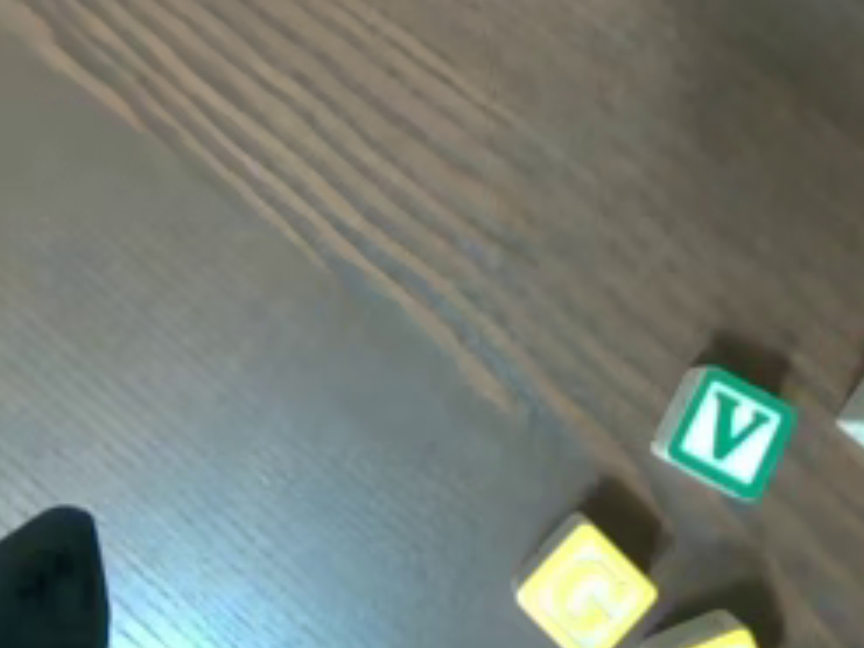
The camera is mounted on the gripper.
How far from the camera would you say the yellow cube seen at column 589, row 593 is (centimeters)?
About 33 cm from the camera.
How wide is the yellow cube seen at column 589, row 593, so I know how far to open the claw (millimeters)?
I'd estimate 34 mm.
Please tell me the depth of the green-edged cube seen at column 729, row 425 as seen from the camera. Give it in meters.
0.33 m.
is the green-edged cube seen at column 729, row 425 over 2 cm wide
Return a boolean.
true
